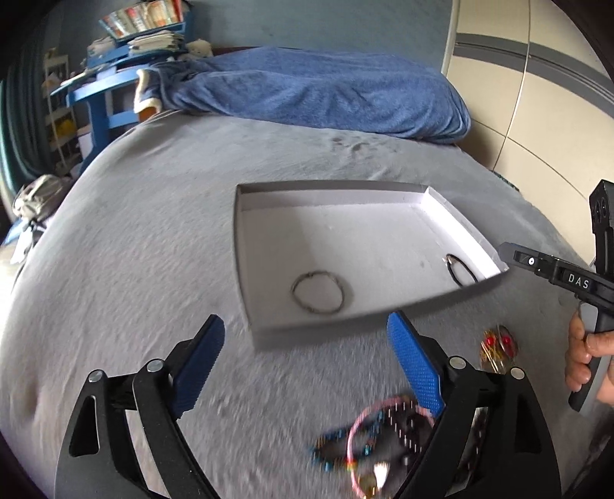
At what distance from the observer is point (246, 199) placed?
0.273 metres

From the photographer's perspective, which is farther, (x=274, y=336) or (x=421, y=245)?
(x=421, y=245)

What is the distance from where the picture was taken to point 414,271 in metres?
0.236

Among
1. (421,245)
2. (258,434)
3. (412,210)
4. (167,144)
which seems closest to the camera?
(258,434)

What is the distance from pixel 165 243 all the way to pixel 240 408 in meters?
0.186

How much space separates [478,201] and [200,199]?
0.570 m

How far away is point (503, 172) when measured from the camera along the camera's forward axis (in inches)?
40.56

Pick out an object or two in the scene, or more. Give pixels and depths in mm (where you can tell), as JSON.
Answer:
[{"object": "pale wall panel", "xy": [537, 96]}, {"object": "shallow white tray", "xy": [246, 276]}, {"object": "thin grey ring bracelet", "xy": [317, 294]}, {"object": "rumpled blue blanket", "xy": [315, 88], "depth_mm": 705}, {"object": "black cord bracelet", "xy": [461, 271]}]

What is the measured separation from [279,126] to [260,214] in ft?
1.739

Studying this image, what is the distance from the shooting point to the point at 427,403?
63mm

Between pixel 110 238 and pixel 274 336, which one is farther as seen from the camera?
pixel 110 238

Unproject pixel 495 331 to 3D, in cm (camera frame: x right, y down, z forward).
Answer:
(19.8, 8.2, 18.0)

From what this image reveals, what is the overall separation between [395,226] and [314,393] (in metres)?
0.230

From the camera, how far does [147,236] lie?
0.228 meters

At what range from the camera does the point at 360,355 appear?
16.5cm

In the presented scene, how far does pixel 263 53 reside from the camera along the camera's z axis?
0.774 m

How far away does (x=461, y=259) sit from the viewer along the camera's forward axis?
264 millimetres

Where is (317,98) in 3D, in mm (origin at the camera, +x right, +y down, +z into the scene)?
(39, -559, 718)
